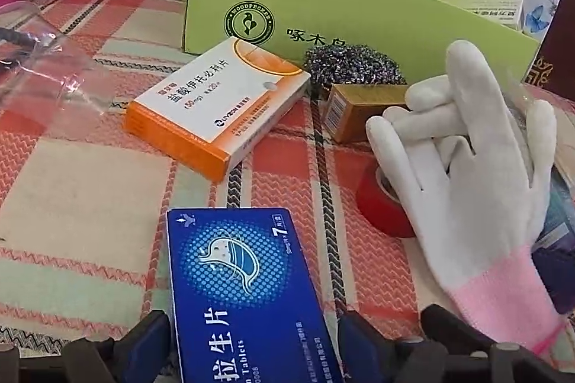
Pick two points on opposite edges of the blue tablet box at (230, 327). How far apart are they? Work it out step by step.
True span: about 5.2 cm
Opposite edges: (175, 335), (322, 316)
Span in the image = sqrt((322 - 175)^2 + (335 - 316)^2) = 148 px
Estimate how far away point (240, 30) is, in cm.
30.1
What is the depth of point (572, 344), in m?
0.19
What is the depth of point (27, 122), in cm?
23.2
